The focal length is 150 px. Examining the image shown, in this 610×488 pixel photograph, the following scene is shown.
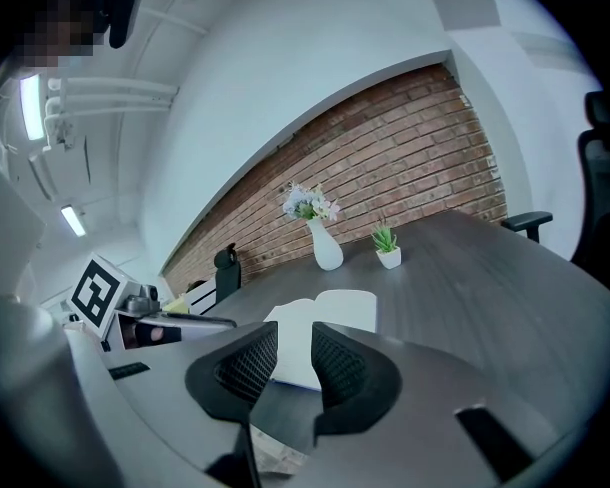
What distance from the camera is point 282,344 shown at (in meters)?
0.262

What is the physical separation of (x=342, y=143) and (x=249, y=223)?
83.1 centimetres

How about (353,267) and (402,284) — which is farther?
(353,267)

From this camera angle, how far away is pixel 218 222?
127.0 cm

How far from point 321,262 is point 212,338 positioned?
51.7cm

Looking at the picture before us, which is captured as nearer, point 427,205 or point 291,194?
point 291,194

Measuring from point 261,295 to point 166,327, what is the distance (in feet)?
1.746

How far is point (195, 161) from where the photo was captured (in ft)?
3.276

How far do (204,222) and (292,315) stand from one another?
148.5cm

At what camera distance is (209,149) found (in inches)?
35.34

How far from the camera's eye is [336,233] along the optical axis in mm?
849

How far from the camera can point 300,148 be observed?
783 mm

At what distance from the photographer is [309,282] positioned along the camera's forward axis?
1.766 feet

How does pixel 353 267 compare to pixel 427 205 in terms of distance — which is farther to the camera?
pixel 427 205

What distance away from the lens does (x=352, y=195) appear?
0.755m

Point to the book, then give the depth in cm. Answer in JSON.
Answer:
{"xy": [298, 338], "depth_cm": 26.4}

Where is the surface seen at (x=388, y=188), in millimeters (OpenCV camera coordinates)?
(409, -272, 671)

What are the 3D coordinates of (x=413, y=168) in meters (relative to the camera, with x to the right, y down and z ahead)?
(0.513, -0.356, 0.593)
